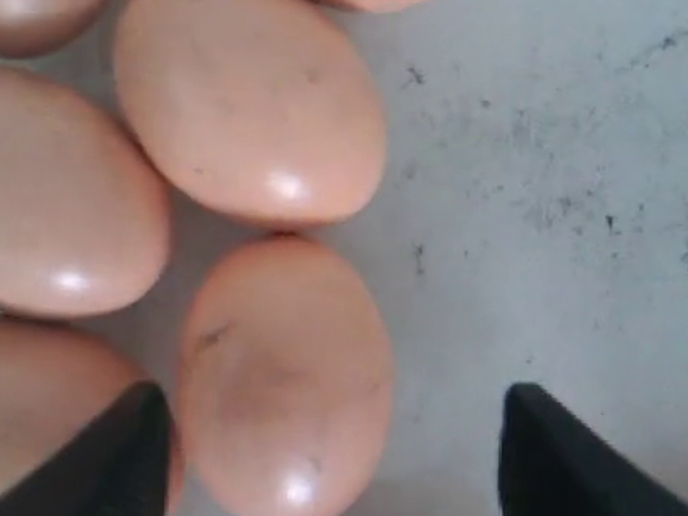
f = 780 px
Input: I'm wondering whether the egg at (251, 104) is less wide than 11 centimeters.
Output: Yep.
